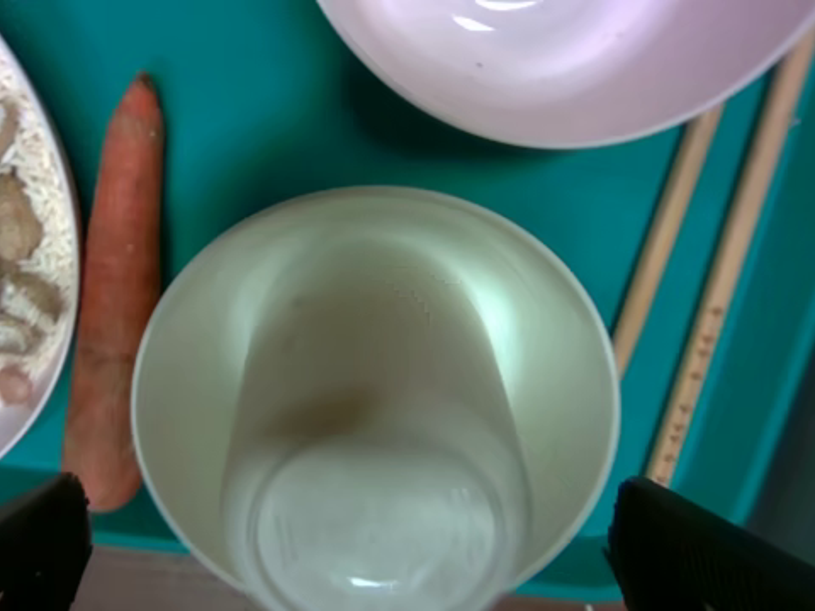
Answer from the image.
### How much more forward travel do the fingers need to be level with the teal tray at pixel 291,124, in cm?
9.8 centimetres

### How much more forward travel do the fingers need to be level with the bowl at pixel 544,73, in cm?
9.7 centimetres

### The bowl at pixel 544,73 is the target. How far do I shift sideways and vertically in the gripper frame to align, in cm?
5.5 centimetres right and 6.6 centimetres up

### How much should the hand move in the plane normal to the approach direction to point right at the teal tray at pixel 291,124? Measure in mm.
18 millimetres left and 51 millimetres up

